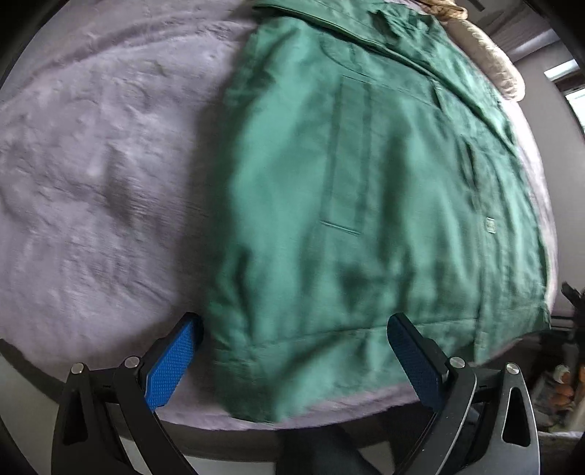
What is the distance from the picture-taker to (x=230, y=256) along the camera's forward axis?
0.110 m

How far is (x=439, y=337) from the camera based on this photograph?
0.474 ft

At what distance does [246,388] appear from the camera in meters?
0.103

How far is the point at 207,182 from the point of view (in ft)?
0.402

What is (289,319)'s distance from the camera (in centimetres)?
11.8

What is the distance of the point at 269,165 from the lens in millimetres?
122

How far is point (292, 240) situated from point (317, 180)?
0.042 m

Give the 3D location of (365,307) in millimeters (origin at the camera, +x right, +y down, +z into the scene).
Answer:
(45, 36, 132)

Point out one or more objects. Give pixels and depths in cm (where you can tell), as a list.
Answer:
- lilac fuzzy blanket (91,164)
- large green jacket (365,182): 14.2 cm

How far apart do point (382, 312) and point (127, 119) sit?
8.73 inches

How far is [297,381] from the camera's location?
10.9 centimetres

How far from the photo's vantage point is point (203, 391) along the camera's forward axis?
109 mm

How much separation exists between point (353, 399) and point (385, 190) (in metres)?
0.154

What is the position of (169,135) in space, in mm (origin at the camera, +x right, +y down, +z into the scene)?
(-81, -74, 118)

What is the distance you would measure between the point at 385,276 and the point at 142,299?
0.149 m
